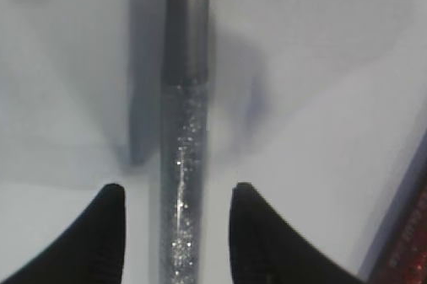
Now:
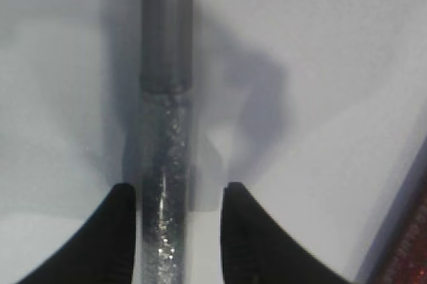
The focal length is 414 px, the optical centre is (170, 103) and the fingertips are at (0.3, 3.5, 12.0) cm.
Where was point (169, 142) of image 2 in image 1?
[185, 129]
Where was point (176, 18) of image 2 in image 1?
[195, 20]
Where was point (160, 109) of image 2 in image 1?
[178, 99]
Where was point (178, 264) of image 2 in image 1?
[192, 243]
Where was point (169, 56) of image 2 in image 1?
[186, 54]
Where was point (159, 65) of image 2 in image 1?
[178, 62]
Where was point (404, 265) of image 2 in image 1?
[408, 249]
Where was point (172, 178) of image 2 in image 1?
[188, 163]
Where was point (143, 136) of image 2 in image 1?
[163, 121]
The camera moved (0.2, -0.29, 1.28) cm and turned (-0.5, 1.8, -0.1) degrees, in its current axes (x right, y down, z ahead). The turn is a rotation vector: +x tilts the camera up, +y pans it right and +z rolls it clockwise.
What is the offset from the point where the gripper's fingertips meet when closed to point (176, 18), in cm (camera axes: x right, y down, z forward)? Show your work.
Match in image 1: (195, 20)
Lens distortion: small
Corrected for the turn = (195, 20) rotated by (0.5, -1.8, 0.1) degrees = (182, 16)
Shift in x = 182 - 176 = 6 px, too small to triangulate
Estimated depth: about 10.0 cm
Right of the camera = (x - centre x) * depth / focal length = (176 - 170) * 10.0 / 414 = 0.1 cm
Down from the camera = (y - centre y) * depth / focal length = (18 - 103) * 10.0 / 414 = -2.1 cm
Offset = (right, down, depth) - fingertips = (0.1, -2.1, 10.0) - (0.3, 3.5, 12.0) = (-0.2, -5.6, -2.0) cm
Between the fingers? no
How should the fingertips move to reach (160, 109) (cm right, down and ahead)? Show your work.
Match in image 1: (178, 99)
Lens distortion: small, but the point shifts too little to triangulate reliably
Estimated depth: about 10.4 cm
Right of the camera = (x - centre x) * depth / focal length = (160 - 170) * 10.4 / 414 = -0.3 cm
Down from the camera = (y - centre y) * depth / focal length = (109 - 103) * 10.4 / 414 = 0.2 cm
Offset = (right, down, depth) - fingertips = (-0.3, 0.2, 10.4) - (0.3, 3.5, 12.0) = (-0.6, -3.3, -1.6) cm
Between the fingers? no
